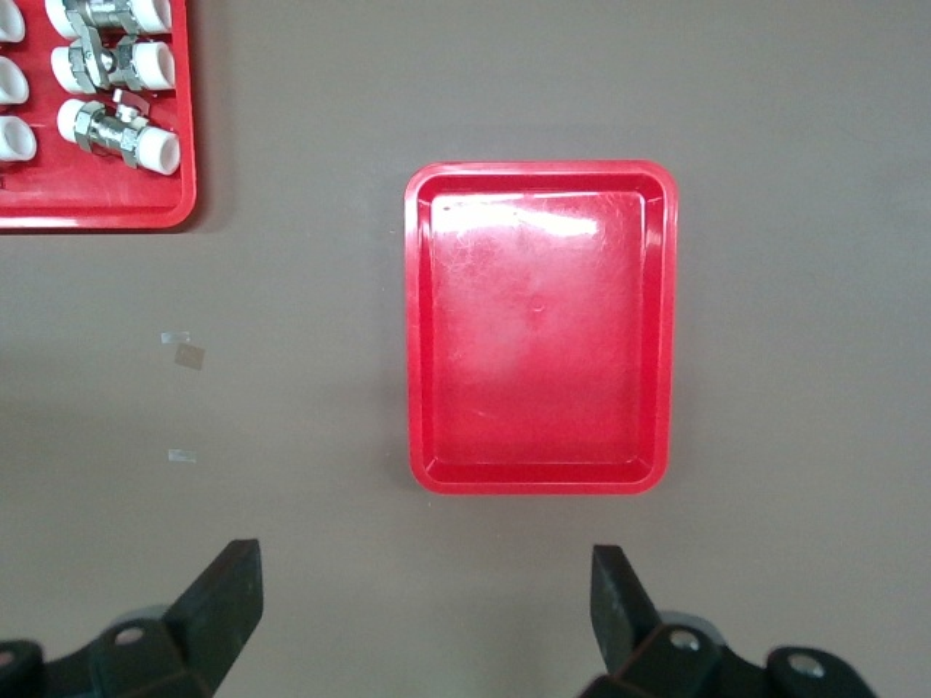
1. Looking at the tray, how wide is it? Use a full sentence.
The span of the tray from edge to edge is 26.7 cm.
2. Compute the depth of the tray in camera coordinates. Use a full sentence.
From the viewpoint of this photo, the tray is 58.7 cm away.
